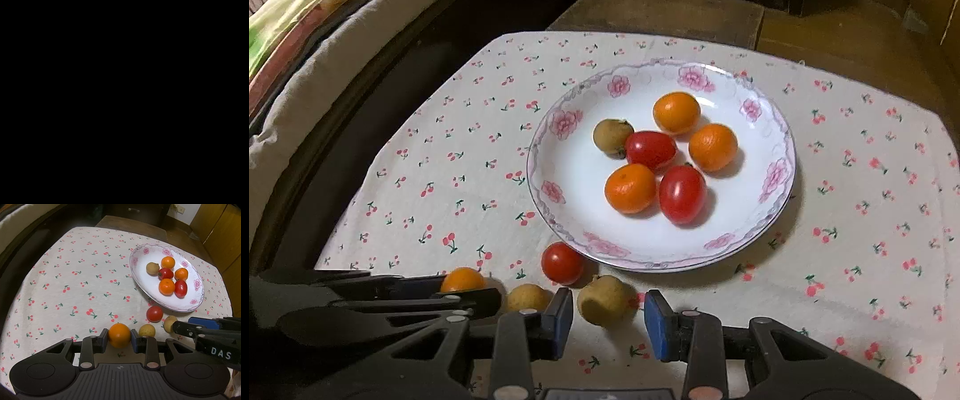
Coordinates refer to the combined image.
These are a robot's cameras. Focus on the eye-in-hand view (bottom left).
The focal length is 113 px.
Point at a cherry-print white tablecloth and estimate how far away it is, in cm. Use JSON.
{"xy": [75, 288], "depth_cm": 19.7}
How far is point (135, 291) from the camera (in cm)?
21.6
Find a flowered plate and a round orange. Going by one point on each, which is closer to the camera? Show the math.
Flowered plate: pixel (195, 282), depth ≈ 22.8 cm
Round orange: pixel (119, 335), depth ≈ 14.0 cm
Compare the depths: 14.0 < 22.8
Closer to the camera: round orange
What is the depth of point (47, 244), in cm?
25.8
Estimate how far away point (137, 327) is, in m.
0.187
